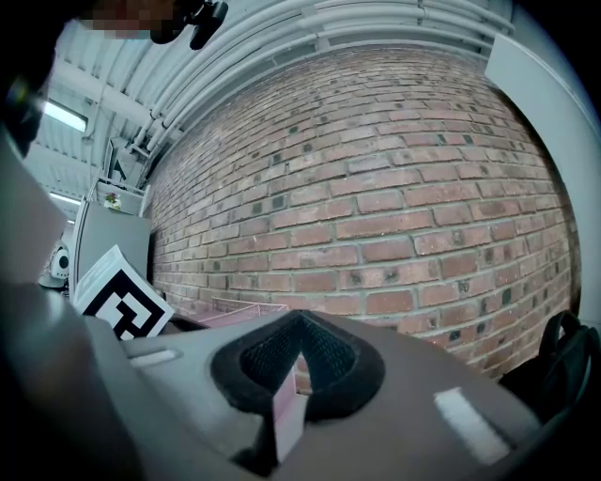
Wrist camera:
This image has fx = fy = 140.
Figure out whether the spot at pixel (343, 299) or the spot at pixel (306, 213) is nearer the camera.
the spot at pixel (343, 299)

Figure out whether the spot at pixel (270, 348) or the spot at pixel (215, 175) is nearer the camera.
the spot at pixel (270, 348)

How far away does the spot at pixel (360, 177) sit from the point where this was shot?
33.5 cm

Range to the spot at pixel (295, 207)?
39.3 cm

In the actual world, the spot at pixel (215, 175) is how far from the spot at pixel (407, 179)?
74.7 cm

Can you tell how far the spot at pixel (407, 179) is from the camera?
28.8 cm

